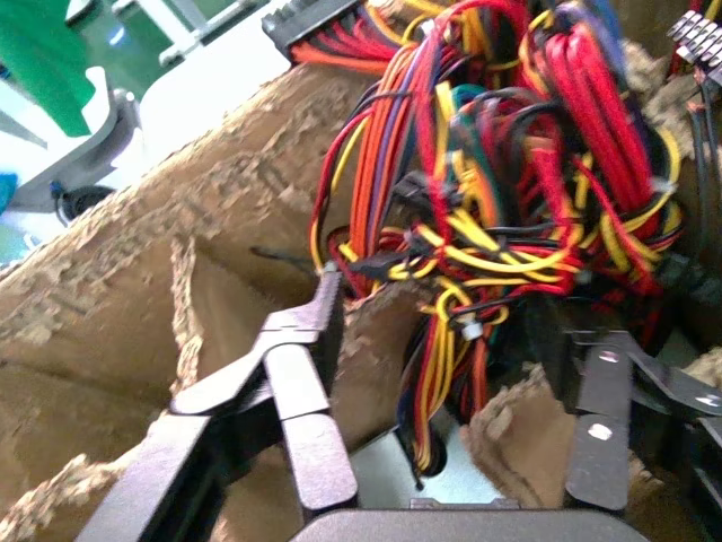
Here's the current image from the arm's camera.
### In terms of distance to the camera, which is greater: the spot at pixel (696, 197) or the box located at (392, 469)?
the box located at (392, 469)

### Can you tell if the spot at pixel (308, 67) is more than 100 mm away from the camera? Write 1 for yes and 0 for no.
1

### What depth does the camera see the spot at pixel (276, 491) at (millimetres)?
approximately 187 mm

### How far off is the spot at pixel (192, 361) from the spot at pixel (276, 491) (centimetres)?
approximately 5.8 cm

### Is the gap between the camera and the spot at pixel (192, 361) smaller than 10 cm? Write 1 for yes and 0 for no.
0

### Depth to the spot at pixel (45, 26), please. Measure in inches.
approximately 50.8 in

